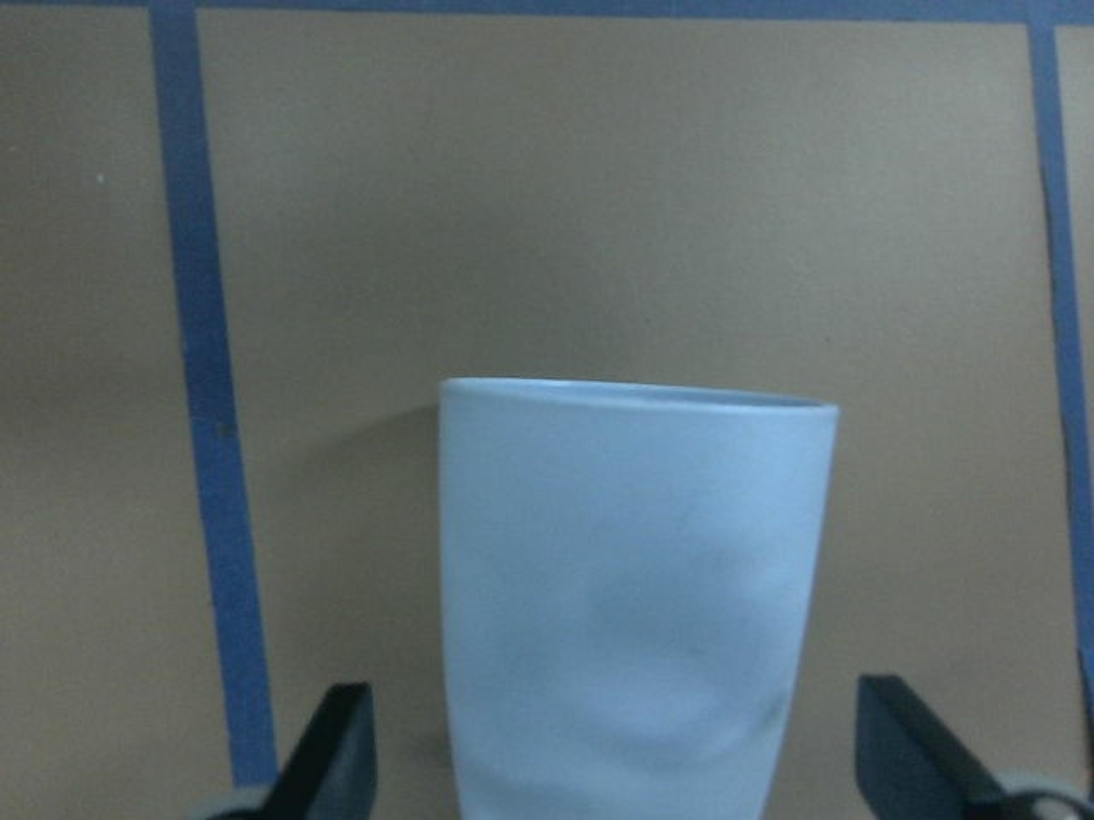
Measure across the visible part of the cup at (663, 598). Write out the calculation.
Physical span ≈ 9.0 cm
Edges: (443, 598), (809, 598)
Span in the image = 809 − 443 = 366 px
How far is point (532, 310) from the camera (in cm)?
18.6
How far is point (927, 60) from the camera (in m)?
0.21
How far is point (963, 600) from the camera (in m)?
0.21
